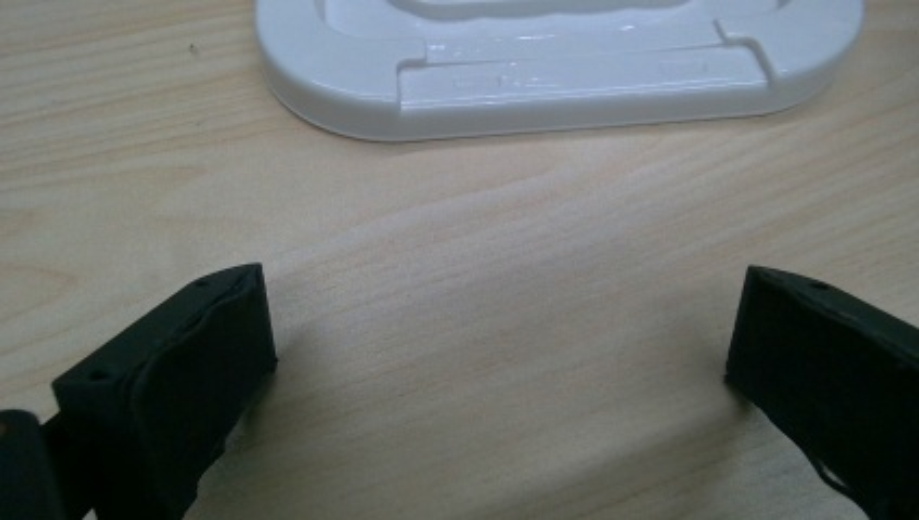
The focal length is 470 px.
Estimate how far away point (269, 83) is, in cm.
12.5
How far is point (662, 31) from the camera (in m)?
0.125
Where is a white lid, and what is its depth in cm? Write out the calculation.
Location: (397, 70)
Opposite edges: (265, 70), (833, 70)
Apparent span = 833 - 265 = 568 px
Real span ≈ 14.6 cm
Depth = focal length * real span / apparent span = 470 * 14.6 / 568 = 12.1 cm
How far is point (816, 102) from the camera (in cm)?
12.8
